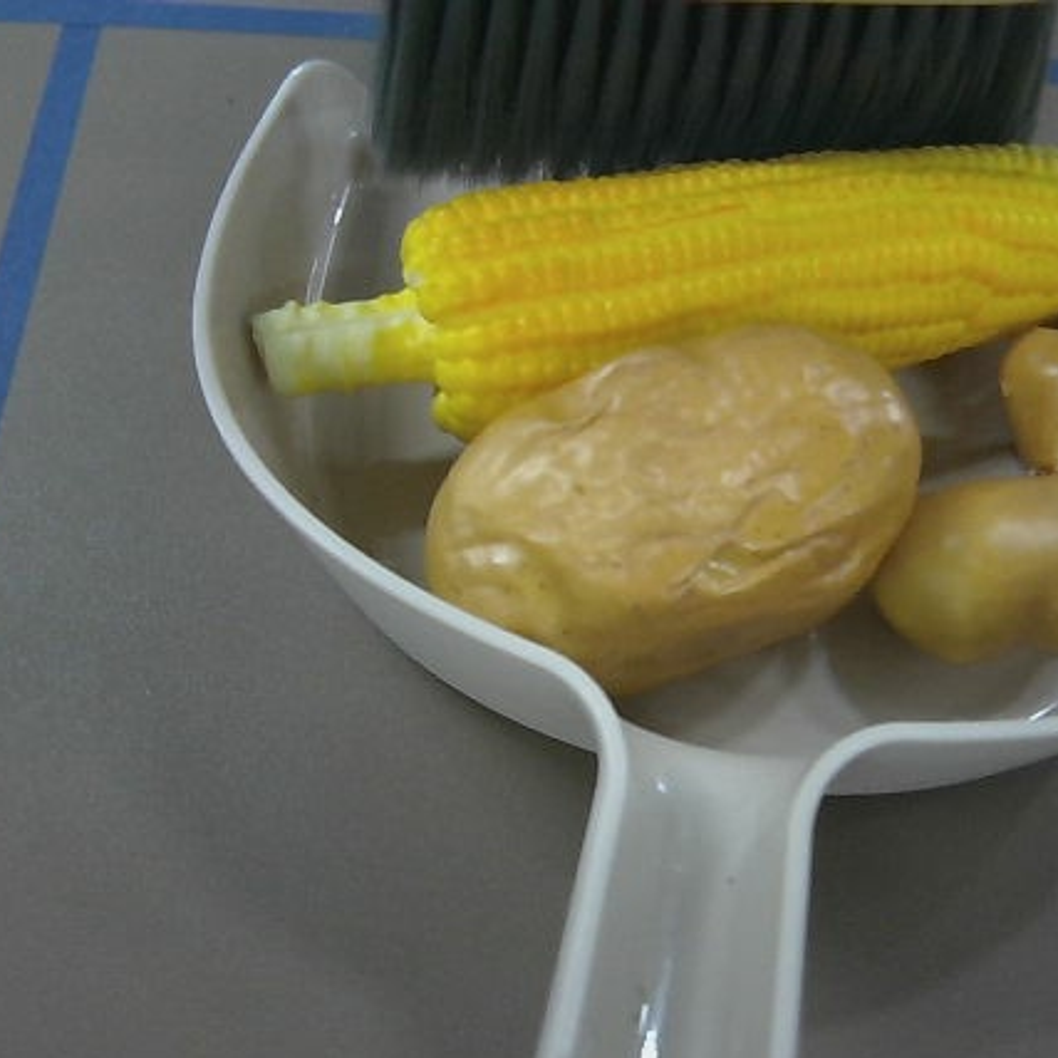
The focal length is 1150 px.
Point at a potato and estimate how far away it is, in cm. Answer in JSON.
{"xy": [695, 501], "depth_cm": 19.8}
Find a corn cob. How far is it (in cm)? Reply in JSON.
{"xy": [915, 253], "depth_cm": 22.9}
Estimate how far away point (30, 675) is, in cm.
22.7
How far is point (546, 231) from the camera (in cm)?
21.5
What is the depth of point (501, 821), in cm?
22.3
